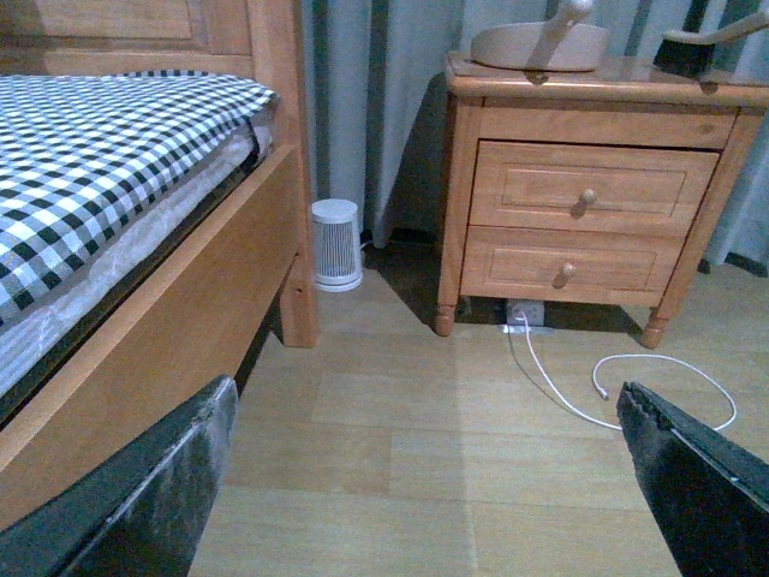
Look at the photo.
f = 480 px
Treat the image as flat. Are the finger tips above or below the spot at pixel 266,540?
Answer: The finger tips appear above the spot at pixel 266,540 in the image.
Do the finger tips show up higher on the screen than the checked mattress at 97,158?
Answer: No.
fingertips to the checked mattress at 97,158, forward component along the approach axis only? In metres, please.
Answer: 0.291m from the fingertips.
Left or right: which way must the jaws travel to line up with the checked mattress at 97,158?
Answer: Left for the checked mattress at 97,158.
